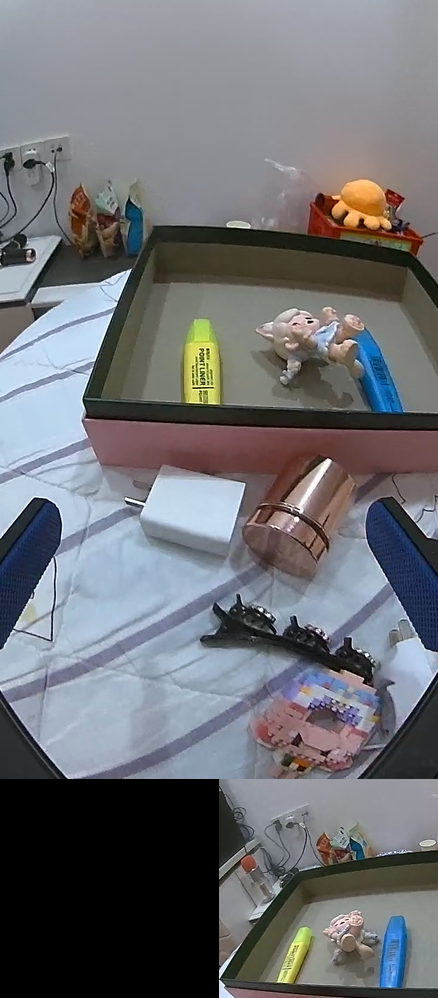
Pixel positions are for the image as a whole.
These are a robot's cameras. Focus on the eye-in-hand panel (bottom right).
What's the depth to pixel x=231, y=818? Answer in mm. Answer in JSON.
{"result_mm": 1290}
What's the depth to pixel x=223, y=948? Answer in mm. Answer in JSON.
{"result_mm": 1183}
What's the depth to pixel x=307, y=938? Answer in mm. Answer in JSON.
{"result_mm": 340}
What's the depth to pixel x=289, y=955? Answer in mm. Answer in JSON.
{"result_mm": 321}
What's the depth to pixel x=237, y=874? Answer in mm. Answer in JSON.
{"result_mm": 1233}
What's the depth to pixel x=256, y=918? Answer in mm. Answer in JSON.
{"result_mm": 1218}
